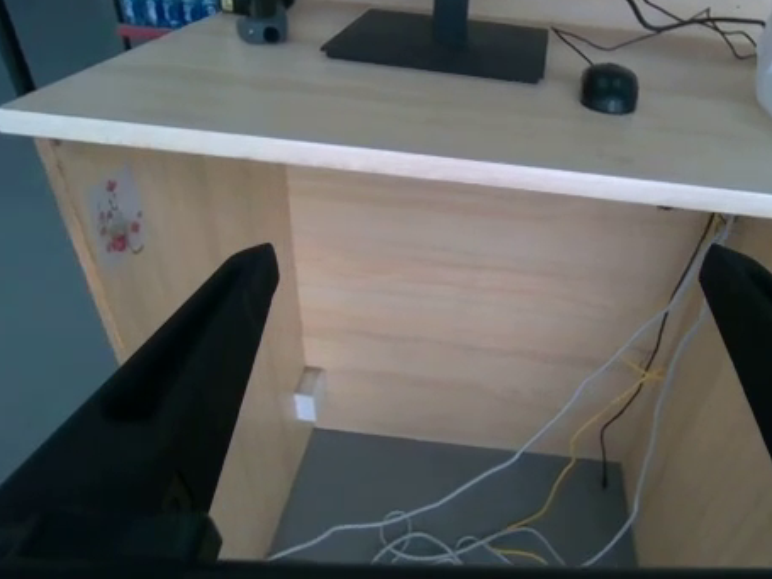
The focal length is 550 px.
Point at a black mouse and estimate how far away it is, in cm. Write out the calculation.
Position in the image: (609, 80)
Endpoints: (581, 89), (637, 89)
Size in pixels = 637 - 581 = 56 px
True size: about 4.9 cm
Distance from the camera = focal length * true size / size in pixels = 550 * 4.9 / 56 = 48.1 cm
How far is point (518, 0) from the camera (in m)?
0.766
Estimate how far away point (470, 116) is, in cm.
45.0
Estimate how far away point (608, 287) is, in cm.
98.7
